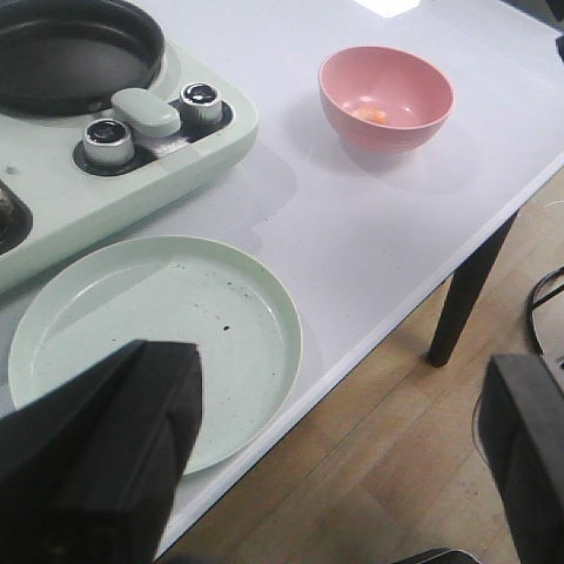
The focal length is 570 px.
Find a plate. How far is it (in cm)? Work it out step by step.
Location: (156, 288)
Opposite edges: (40, 294), (289, 391)
Span in pixels = sqrt((289 - 40)^2 + (391 - 294)^2) = 267 px
Real span ≈ 18.3 cm
Depth = focal length * real span / span in pixels = 570 * 18.3 / 267 = 39.1 cm
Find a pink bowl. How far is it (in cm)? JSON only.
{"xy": [387, 99], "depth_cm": 61.5}
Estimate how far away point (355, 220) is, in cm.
52.1
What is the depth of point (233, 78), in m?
0.63
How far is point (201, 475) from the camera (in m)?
0.35
